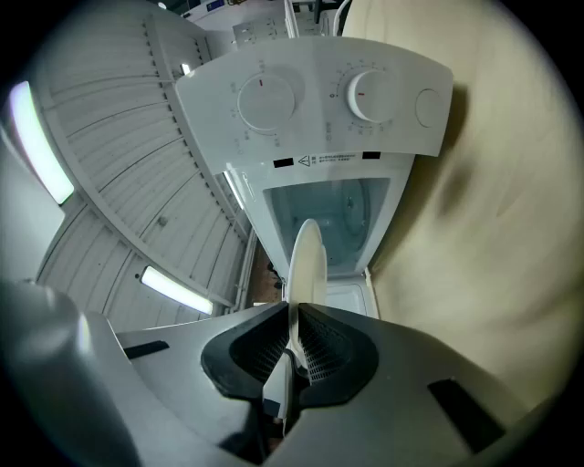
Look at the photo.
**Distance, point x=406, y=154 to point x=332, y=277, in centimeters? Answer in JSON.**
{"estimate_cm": 32.1}

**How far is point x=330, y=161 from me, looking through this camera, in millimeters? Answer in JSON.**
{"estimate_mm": 141}

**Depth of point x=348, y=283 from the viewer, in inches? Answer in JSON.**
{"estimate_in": 13.6}

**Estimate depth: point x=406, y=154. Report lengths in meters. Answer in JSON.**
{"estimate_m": 0.124}

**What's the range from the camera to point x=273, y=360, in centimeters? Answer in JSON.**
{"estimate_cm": 7.6}

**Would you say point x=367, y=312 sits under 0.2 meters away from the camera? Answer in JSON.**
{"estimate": false}

